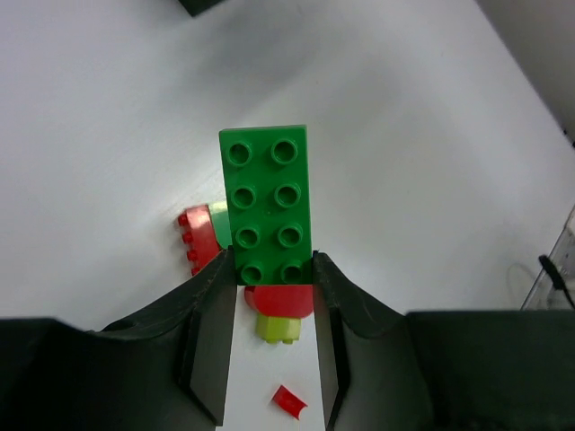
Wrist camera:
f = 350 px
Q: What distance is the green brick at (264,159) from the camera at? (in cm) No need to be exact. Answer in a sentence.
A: The z-distance from the camera to the green brick at (264,159) is 13 cm.
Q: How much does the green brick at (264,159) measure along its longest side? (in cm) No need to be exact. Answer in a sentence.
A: In the real world, the longest dimension of the green brick at (264,159) is about 6 cm.
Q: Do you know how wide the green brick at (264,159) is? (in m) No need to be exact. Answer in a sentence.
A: A gripper closing on the green brick at (264,159) needs an opening of about 0.03 m.
